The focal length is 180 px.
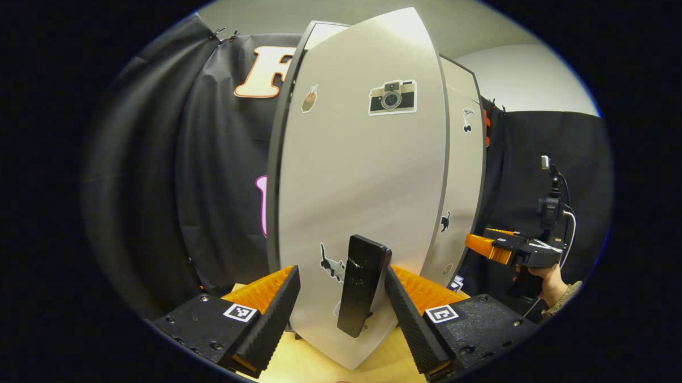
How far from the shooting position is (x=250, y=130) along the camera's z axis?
0.503m

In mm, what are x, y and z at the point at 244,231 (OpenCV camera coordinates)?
(-332, 155, 541)

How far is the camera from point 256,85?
18.82 inches

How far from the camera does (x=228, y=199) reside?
513mm

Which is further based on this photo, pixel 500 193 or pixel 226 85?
pixel 500 193

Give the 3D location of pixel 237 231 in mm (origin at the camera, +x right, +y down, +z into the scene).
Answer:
(-357, 155, 534)

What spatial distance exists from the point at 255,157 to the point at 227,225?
28.0cm

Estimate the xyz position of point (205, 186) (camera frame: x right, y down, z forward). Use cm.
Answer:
(-45.3, -1.9, 48.0)

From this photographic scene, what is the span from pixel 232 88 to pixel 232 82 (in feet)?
0.102

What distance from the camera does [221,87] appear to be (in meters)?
0.440

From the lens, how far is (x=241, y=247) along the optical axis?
1.787ft

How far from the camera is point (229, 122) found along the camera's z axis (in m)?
0.479

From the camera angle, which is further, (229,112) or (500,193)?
(500,193)

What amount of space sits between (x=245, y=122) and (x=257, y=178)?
0.216 m

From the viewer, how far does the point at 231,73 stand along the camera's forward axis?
1.457ft

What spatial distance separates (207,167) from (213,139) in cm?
10.8

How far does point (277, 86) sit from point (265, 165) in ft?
1.059

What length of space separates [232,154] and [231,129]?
10.0cm

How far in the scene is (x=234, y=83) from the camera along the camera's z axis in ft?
1.499

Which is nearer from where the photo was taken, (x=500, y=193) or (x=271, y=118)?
(x=271, y=118)

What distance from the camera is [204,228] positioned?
494 millimetres
